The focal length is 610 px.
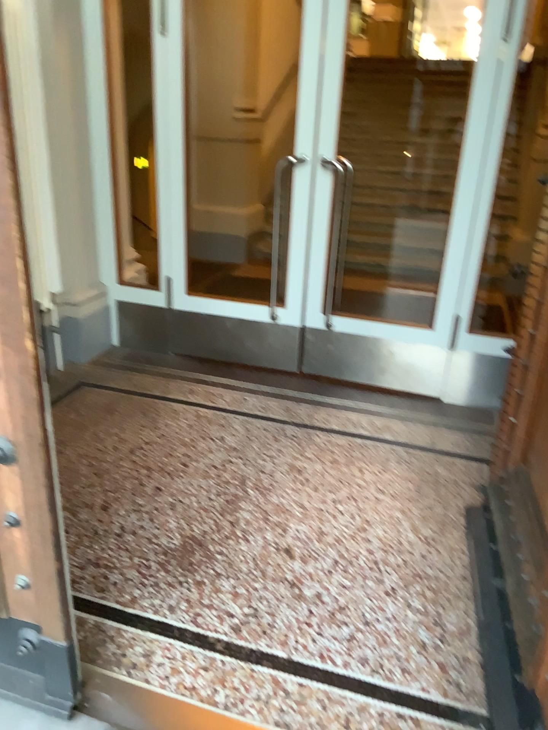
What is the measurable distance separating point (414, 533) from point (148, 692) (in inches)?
44.9

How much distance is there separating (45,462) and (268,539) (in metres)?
1.18

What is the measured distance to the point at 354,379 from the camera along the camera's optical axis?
359cm

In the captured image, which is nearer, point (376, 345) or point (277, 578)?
point (277, 578)

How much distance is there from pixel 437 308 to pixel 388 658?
1.95 meters

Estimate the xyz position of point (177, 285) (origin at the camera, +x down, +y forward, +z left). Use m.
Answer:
(-0.44, 3.71, 0.59)

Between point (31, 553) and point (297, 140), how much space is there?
8.29 feet

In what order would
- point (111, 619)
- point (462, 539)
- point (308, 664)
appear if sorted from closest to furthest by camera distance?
point (308, 664)
point (111, 619)
point (462, 539)

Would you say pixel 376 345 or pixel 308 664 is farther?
pixel 376 345

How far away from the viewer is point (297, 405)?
331cm

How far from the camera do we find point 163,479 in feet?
8.59

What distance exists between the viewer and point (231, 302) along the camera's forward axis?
3.61 meters

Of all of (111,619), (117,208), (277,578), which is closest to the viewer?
(111,619)

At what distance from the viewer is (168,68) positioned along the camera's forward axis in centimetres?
324

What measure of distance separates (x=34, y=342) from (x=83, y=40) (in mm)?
2710

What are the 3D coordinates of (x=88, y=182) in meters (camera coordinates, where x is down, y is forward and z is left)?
(-1.02, 3.55, 1.08)

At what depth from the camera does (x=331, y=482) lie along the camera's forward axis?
105 inches

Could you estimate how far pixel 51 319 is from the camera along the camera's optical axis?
3.47 metres

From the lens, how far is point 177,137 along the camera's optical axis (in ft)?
11.0

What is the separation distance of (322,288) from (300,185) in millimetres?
588

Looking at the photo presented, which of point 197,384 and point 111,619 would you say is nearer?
point 111,619

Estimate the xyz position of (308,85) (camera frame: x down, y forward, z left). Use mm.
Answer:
(-1391, 3100, -181)

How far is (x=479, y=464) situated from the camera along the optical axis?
9.24 ft
